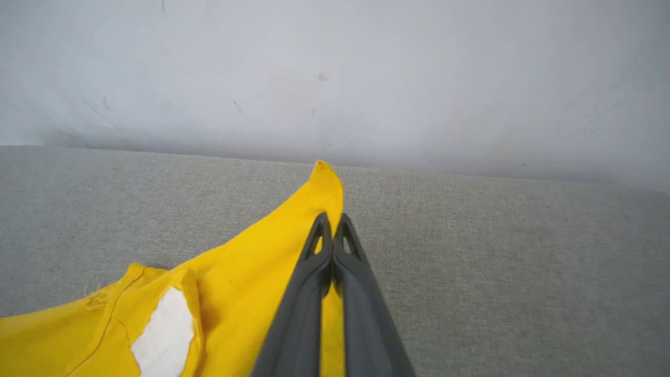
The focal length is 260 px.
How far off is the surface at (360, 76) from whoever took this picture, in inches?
roughly 10.6 in
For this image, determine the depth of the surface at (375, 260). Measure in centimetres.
roughly 22.6 cm
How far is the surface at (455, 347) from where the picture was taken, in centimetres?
roughly 18.1 cm
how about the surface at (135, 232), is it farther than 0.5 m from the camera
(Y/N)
N
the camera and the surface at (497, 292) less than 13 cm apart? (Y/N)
N
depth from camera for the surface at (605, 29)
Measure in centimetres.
roughly 19.2 cm
